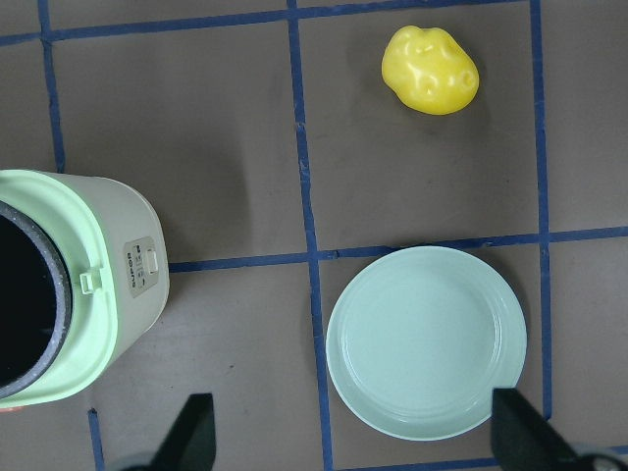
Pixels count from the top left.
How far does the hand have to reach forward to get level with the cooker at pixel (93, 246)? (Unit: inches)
6.1 inches.
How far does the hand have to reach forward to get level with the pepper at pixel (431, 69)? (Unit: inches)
10.4 inches.
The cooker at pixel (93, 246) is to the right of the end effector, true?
no
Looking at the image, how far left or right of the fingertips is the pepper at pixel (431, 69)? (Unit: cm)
9.0 centimetres to the right, approximately.
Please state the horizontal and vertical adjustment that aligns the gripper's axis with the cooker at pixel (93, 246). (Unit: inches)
The gripper should go 6.5 inches to the left and 1.5 inches up.
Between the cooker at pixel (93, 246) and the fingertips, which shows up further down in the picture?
In the picture, the fingertips appear further down.
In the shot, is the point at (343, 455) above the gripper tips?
No.
